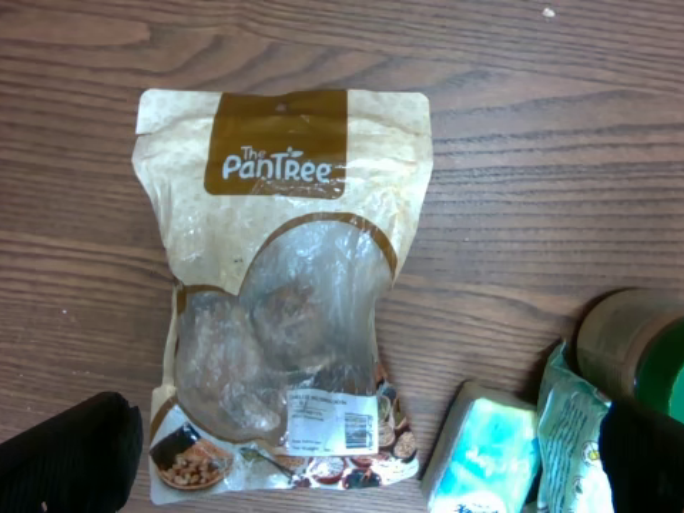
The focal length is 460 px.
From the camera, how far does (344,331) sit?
0.786 ft

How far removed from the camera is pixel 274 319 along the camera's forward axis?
9.26 inches

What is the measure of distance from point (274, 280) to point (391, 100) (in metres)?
0.115

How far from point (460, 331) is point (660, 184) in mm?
142

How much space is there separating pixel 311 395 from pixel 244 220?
96mm

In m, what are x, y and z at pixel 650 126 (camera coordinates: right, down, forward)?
(0.174, -0.074, 0.254)

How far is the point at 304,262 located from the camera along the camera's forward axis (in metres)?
0.234

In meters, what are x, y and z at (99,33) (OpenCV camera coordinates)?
(-0.132, -0.121, 0.254)

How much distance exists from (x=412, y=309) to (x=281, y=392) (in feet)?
0.285

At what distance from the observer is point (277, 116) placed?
23.8 centimetres

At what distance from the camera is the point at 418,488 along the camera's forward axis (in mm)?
280

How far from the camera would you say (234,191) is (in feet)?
0.745

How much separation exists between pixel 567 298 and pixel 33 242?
1.017 ft

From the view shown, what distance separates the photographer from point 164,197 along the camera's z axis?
0.750 ft

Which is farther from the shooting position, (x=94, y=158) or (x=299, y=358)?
(x=94, y=158)

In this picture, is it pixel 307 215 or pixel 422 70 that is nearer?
pixel 307 215

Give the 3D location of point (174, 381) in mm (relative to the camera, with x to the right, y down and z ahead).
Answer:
(-87, 65, 243)

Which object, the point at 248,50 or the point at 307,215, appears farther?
the point at 248,50

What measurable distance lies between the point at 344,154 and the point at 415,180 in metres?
0.039

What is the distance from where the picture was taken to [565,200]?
0.852 feet

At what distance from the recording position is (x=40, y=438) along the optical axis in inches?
2.85
